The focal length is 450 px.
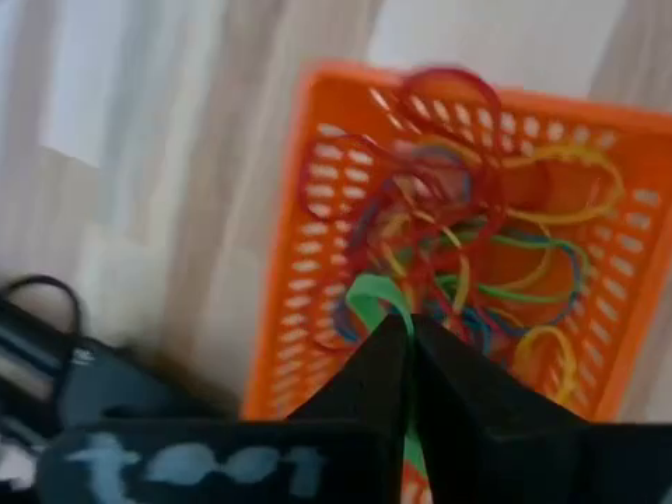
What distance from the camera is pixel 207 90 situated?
222 millimetres

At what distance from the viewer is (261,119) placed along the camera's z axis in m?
0.213

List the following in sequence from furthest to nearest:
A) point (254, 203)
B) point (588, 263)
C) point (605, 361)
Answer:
point (254, 203)
point (588, 263)
point (605, 361)

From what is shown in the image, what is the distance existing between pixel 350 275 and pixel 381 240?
0.020m

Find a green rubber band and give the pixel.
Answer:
[378, 296]

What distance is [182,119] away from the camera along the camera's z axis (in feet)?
0.754

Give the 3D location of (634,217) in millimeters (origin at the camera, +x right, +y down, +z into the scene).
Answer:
(91, -11, 131)

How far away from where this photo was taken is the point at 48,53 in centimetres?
25.7

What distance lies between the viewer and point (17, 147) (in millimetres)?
276

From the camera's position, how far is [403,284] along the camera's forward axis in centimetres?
18.3

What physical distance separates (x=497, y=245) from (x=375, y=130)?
6.5 cm

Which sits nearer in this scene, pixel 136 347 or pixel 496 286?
pixel 496 286

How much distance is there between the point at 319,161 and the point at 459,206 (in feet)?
0.192

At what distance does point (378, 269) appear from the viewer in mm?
189

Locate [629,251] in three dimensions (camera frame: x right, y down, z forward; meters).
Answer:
(0.089, 0.000, 0.130)

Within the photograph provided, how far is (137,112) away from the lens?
0.786ft

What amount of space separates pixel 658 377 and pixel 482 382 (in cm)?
14.0

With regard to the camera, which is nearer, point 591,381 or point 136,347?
point 591,381
